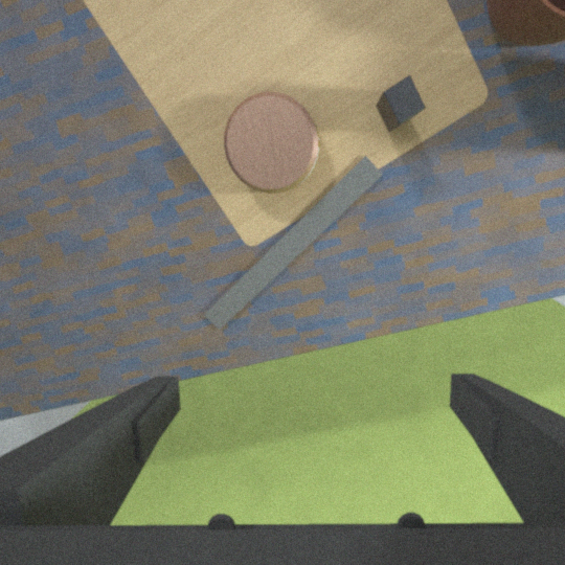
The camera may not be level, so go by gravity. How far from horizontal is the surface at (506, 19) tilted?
84°
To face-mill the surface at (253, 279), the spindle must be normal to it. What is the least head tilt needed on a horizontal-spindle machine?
90°
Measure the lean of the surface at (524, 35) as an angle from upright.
6°
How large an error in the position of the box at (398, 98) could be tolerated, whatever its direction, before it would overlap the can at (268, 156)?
57mm
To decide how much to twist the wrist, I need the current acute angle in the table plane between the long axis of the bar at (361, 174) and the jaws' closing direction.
44°
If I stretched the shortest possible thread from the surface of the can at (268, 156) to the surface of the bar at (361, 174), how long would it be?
24mm
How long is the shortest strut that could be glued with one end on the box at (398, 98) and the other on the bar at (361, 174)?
29mm
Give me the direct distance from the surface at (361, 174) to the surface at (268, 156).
91mm
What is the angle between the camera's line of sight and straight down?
19°
